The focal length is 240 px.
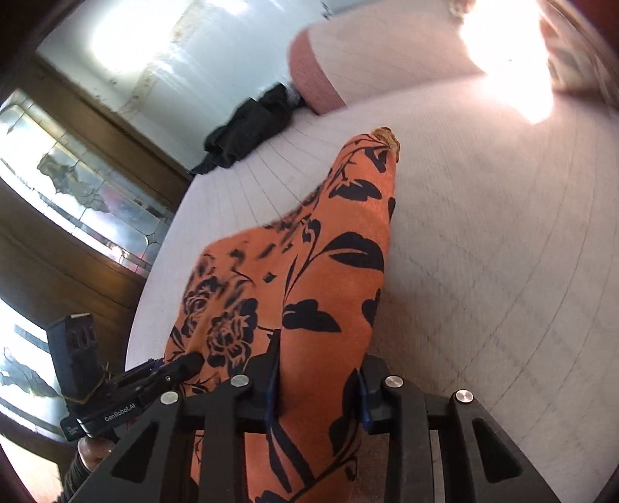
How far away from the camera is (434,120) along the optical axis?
12.28 inches

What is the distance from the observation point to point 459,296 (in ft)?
0.604

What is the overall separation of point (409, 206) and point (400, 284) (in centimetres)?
10.0

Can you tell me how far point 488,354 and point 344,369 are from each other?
0.479 feet

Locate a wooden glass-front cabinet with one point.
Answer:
(77, 201)

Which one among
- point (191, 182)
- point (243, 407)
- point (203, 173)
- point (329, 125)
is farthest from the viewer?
point (191, 182)

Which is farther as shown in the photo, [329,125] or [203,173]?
[203,173]

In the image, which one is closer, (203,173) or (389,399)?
(389,399)

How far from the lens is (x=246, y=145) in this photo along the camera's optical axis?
556mm

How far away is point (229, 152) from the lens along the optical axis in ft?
2.029

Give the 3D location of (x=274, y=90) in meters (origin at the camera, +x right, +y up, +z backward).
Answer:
(-0.110, 0.506, -0.515)

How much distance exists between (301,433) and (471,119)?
1.488ft

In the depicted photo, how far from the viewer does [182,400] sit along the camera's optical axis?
0.212 feet

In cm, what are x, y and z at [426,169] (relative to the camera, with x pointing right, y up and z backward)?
(15.1, 13.7, -27.2)

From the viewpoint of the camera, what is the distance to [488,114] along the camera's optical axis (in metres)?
0.250

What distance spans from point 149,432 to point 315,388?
6.4cm

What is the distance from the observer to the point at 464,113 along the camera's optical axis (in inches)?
11.02

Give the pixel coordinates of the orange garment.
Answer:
(333, 252)

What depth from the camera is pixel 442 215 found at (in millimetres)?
227
